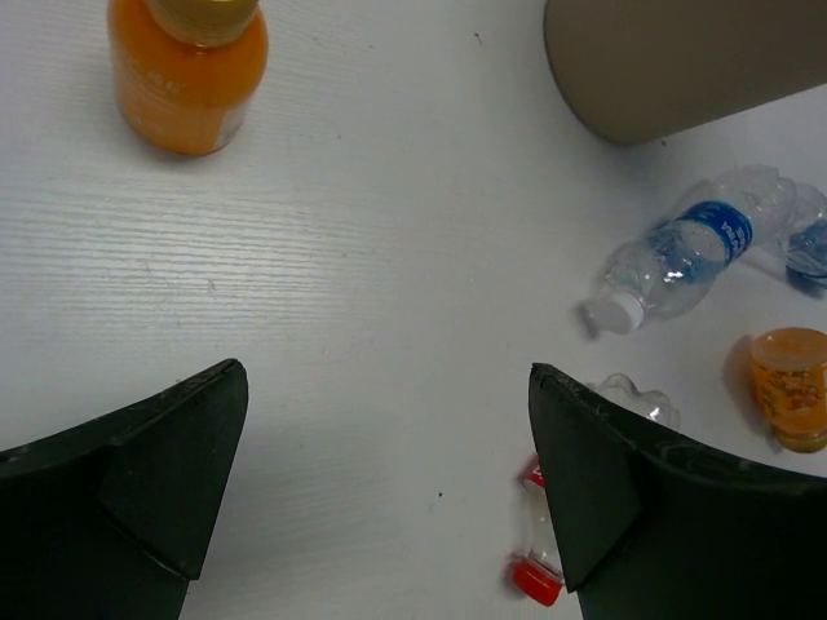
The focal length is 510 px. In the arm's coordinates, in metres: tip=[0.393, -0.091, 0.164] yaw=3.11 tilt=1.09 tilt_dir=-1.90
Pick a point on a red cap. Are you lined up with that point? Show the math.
Red cap: pixel (530, 578)
Spot straight below the gripper: (265, 374)
Offset right in the picture ~ 0.172 m
Offset up in the picture ~ -0.134 m
Picture right, in the arm's axes = (cos(yaw), sin(yaw)) = (cos(3.11), sin(3.11)) = (-1.000, 0.032)
Picture up, in the arm's axes = (-sin(yaw), cos(yaw)) = (-0.032, -1.000)
Move = offset right * picture right + offset up * picture up = 0.172 * (-1.000, 0.032) + (-0.134) * (-0.032, -1.000) = (-0.168, 0.140) m
Goal = tip + move = (0.393, -0.091) + (-0.168, 0.140) = (0.225, 0.049) m
Distance to move = sqrt((-0.168)**2 + 0.140**2) = 0.219 m
Lined up (within 0.02 m)? 0.219 >= 0.02, so no
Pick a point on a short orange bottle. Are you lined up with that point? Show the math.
Short orange bottle: pixel (188, 57)
Spot straight below the gripper: (265, 374)
Offset right in the picture ~ -0.054 m
Offset up in the picture ~ 0.120 m
Picture right, in the arm's axes = (cos(yaw), sin(yaw)) = (cos(3.11), sin(3.11)) = (-1.000, 0.032)
Picture up, in the arm's axes = (-sin(yaw), cos(yaw)) = (-0.032, -1.000)
Move = offset right * picture right + offset up * picture up = -0.054 * (-1.000, 0.032) + 0.120 * (-0.032, -1.000) = (0.050, -0.122) m
Goal = tip + move = (0.393, -0.091) + (0.050, -0.122) = (0.443, -0.213) m
Distance to move = sqrt(0.050**2 + (-0.122)**2) = 0.132 m
Lined up (within 0.02 m)? 0.132 >= 0.02, so no
